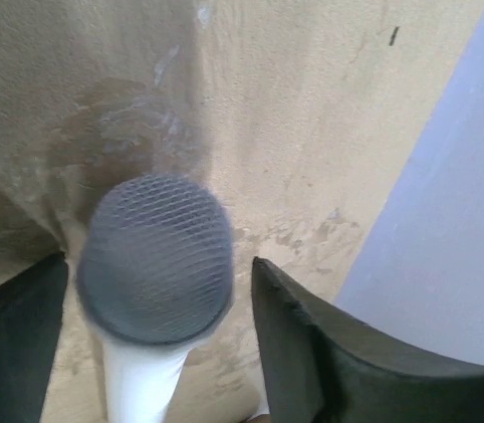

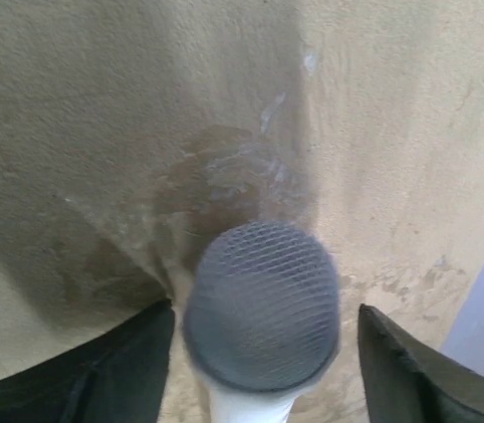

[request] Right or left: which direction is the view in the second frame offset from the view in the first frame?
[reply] left
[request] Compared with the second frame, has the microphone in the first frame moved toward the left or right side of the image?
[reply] left
